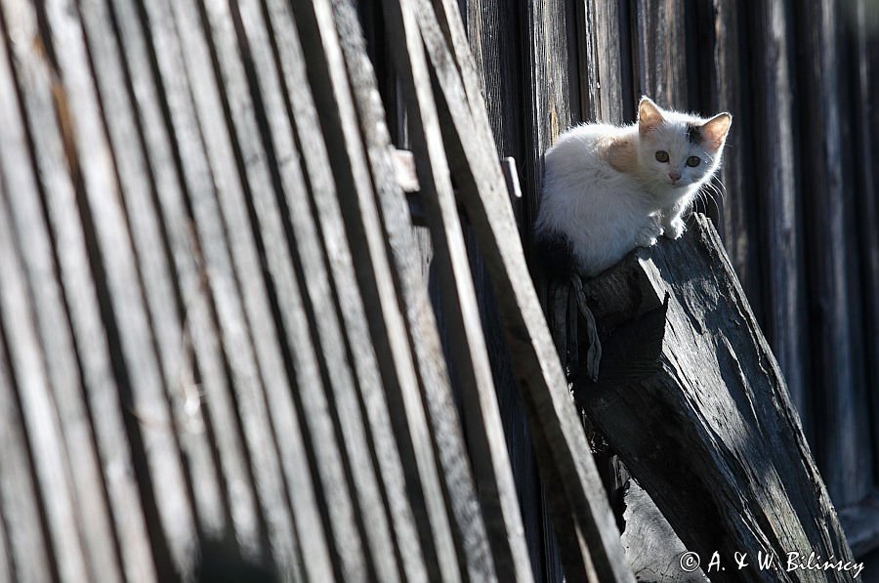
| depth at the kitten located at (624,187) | 1.26 meters. |
